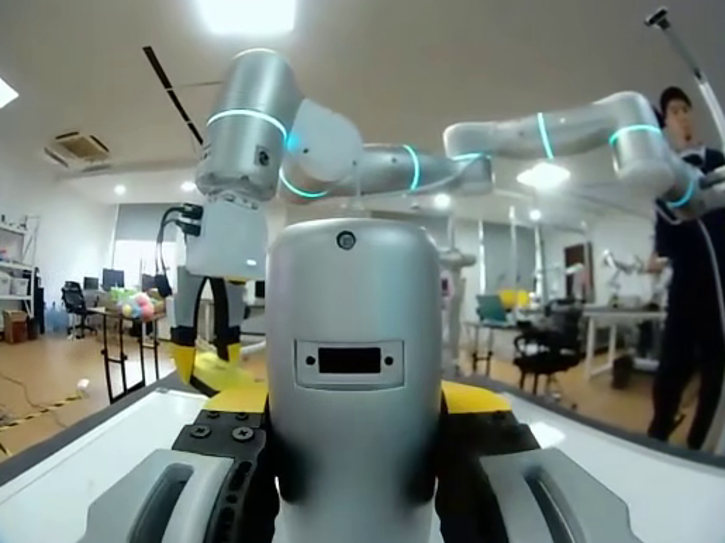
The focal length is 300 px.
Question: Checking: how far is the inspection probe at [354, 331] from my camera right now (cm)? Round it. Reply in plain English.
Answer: The depth of the inspection probe at [354, 331] is 7 cm.

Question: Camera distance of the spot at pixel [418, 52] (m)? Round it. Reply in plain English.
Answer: Seen from the camera, the spot at pixel [418, 52] lies at a depth of 1.76 m.

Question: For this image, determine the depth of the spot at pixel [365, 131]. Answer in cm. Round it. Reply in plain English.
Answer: The depth of the spot at pixel [365, 131] is 297 cm.

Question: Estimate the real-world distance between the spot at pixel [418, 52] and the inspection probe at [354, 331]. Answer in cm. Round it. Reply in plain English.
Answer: The spot at pixel [418, 52] and the inspection probe at [354, 331] sit about 240 cm from each other.

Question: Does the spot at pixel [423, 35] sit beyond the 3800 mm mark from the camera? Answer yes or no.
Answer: no

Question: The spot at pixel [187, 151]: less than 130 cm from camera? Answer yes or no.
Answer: no

